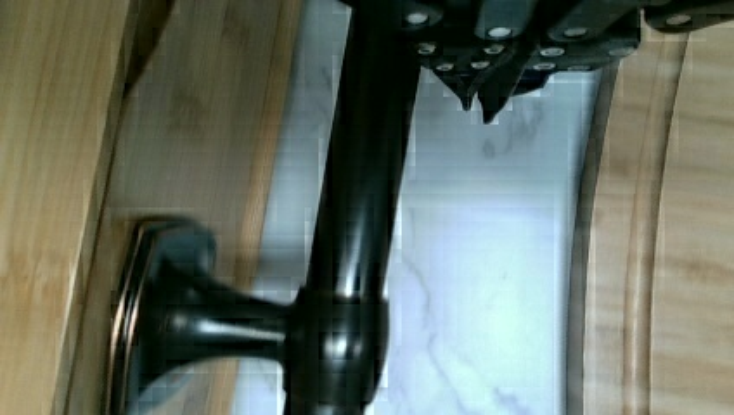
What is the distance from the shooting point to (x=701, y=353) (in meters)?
0.201

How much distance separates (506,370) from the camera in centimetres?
21.3

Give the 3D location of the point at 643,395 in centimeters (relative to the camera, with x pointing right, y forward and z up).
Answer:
(10.0, 20.1, -7.3)

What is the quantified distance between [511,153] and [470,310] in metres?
0.067

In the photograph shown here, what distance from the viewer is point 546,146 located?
22.1cm

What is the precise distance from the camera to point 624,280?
204mm

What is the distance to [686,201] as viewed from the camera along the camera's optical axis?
8.11 inches

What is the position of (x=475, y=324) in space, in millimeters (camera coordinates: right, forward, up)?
(40, 216, -49)

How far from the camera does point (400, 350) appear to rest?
217 mm

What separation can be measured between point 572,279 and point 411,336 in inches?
2.69

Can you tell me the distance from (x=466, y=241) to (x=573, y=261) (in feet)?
0.141

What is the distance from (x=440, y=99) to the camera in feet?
0.738

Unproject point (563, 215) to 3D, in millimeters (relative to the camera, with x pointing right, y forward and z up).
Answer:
(76, 217, -5)

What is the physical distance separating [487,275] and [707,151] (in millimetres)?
97

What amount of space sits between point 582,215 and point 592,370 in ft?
0.196

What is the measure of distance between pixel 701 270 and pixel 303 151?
0.163 meters

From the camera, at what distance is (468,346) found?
21.5 centimetres

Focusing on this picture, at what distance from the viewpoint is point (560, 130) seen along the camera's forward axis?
0.725 feet
